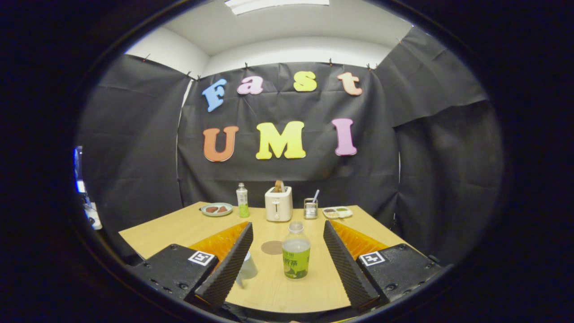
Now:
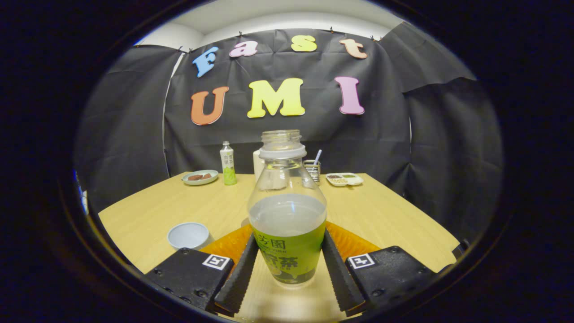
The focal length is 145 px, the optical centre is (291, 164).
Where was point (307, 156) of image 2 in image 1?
[308, 194]
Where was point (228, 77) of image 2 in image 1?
[237, 116]
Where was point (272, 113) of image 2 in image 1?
[278, 155]
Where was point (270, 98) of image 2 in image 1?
[276, 141]
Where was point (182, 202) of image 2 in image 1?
[207, 231]
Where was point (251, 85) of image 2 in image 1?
[258, 127]
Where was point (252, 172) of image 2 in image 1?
[262, 207]
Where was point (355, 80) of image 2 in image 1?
[349, 122]
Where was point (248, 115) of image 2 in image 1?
[257, 156]
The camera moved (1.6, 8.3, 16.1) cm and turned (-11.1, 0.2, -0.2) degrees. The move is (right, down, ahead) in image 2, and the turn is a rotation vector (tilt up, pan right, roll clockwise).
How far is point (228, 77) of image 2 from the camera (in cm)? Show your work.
Match in image 1: (237, 116)
Lens distortion: too large to triangulate
Depth by eye ~ 76.2 cm
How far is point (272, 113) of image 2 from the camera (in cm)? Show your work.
Match in image 1: (278, 155)
Lens distortion: too large to triangulate
Depth by eye ~ 79.6 cm
